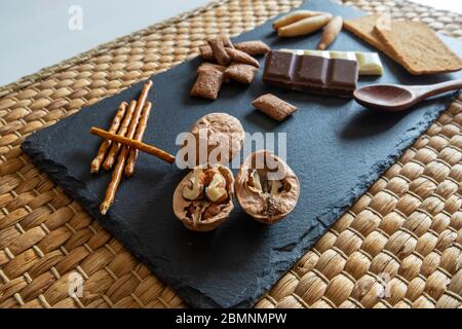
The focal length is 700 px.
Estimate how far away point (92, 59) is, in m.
0.55
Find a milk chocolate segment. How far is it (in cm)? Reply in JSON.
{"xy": [311, 73], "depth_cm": 50.6}
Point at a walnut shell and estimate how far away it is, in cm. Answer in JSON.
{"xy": [266, 189], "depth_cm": 41.5}
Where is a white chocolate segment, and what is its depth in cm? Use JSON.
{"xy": [359, 57], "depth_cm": 53.0}
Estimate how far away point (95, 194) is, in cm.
43.2
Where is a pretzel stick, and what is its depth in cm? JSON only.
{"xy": [124, 152], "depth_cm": 45.2}
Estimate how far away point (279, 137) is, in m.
0.47
